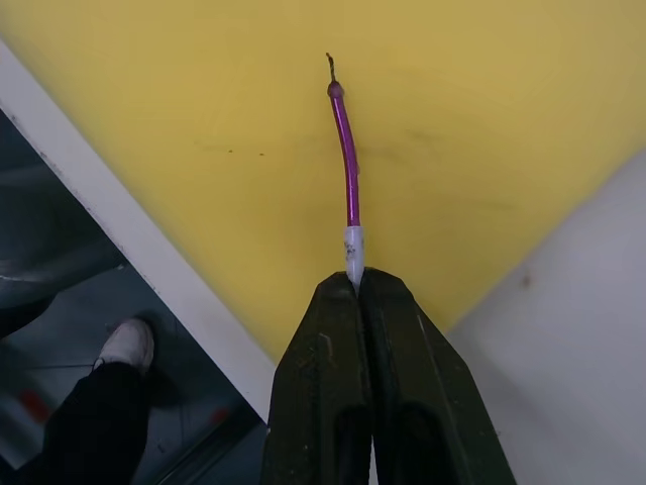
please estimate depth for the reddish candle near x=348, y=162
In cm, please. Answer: 10.1 centimeters
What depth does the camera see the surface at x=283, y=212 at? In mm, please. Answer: 111 millimeters
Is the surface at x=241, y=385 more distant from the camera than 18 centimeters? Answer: no
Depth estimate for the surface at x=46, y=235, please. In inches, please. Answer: 11.2 inches
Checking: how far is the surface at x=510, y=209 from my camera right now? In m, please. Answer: 0.108 meters
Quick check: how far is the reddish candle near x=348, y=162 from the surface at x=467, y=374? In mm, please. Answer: 58 millimeters
